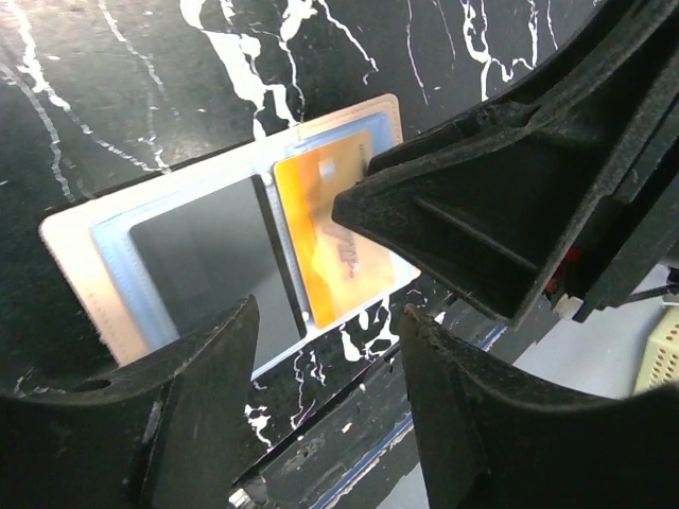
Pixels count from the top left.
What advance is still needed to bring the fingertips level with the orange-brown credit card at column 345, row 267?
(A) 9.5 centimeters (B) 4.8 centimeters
(B) 4.8 centimeters
